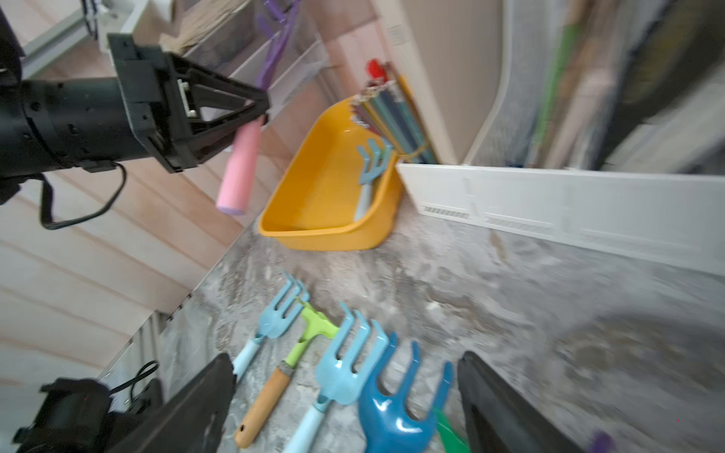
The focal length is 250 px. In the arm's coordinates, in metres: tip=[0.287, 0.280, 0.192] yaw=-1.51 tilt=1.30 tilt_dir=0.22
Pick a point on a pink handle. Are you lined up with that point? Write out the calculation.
Pink handle: at (235, 191)
Where the gripper would land if lowered vertically: (462, 439)
Offset right in the image ≈ -0.103 m
Offset up in the image ≈ 0.144 m
Image right, in the arm's axes = (cos(yaw), sin(yaw)) = (cos(-1.51), sin(-1.51)) = (0.061, -0.998)
Image up, in the arm's axes = (-sin(yaw), cos(yaw)) = (0.998, 0.061)
Move = offset right * image right + offset up * image up = -0.103 * (0.061, -0.998) + 0.144 * (0.998, 0.061) = (0.137, 0.112) m
Target = tip + move = (0.287, 0.280) + (0.137, 0.112) = (0.424, 0.392) m
Distance to move = sqrt(0.137^2 + 0.112^2) = 0.177 m
Lined up (within 0.02 m)? 0.177 >= 0.02, so no
